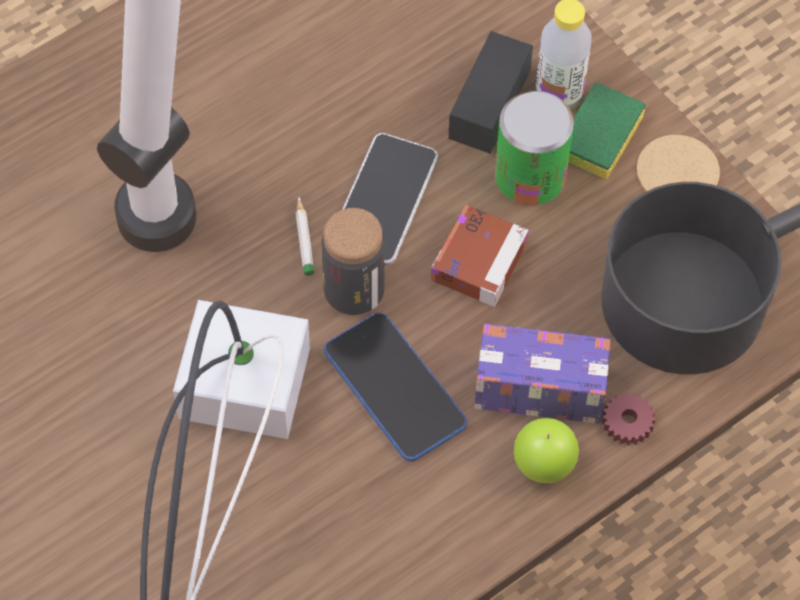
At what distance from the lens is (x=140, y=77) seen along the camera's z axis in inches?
77.61

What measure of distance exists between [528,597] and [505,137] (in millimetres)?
810

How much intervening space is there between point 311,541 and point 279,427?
4.55 inches

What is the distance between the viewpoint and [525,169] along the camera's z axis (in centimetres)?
221.2

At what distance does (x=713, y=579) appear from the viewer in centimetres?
280.4

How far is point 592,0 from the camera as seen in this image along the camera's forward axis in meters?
3.238

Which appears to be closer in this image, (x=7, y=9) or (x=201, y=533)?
(x=201, y=533)

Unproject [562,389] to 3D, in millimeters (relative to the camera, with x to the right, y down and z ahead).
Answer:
(156, 86, 2102)

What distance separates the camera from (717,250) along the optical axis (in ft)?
7.375

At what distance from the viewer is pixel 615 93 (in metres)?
2.315

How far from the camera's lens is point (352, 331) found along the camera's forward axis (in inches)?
86.40

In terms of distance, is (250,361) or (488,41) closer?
(250,361)

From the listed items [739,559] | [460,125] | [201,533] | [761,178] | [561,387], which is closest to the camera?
[201,533]

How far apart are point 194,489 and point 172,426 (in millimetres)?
71

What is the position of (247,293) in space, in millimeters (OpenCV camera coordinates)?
(-155, -7, 2224)

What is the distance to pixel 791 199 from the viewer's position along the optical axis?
3.076 m

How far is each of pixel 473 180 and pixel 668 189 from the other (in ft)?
0.718
